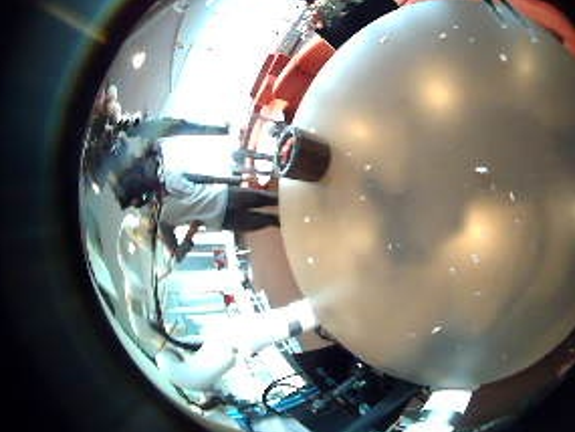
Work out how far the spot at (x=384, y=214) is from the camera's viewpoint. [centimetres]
roughly 20.0 cm
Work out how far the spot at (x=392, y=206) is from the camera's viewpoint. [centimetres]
roughly 18.6 cm
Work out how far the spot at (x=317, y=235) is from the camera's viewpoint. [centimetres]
roughly 36.4 cm
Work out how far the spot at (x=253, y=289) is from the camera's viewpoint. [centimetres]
roughly 474.8 cm
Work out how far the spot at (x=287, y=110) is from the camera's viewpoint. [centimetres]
roughly 155.7 cm
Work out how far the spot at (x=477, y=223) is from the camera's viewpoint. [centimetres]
roughly 7.9 cm
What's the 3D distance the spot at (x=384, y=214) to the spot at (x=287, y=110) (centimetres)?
roughly 182.9 cm
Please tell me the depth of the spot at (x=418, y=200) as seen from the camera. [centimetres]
roughly 14.8 cm
